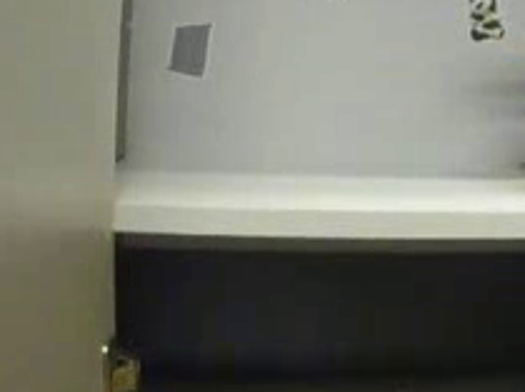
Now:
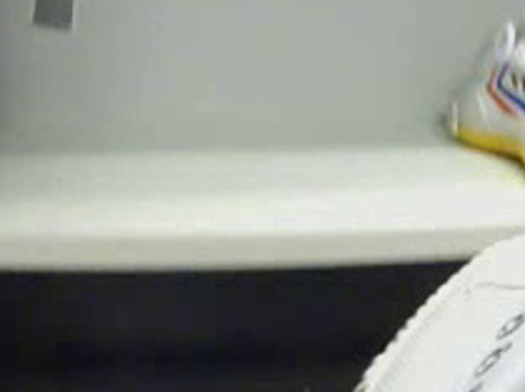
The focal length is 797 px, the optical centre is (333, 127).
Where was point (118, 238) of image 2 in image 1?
[302, 214]
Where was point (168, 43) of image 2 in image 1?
[286, 90]
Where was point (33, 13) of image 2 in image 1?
[171, 60]
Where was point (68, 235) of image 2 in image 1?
[260, 212]
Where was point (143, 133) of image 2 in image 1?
[260, 169]
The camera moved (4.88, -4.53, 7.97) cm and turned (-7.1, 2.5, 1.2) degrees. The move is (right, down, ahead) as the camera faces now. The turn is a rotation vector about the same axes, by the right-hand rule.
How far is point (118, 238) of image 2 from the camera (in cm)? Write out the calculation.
Match in image 1: (302, 214)
Lens distortion: too large to triangulate
Estimated depth ≈ 27.9 cm
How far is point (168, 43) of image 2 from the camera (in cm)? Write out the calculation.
Match in image 1: (286, 90)
Lens distortion: too large to triangulate
Estimated depth ≈ 54.9 cm
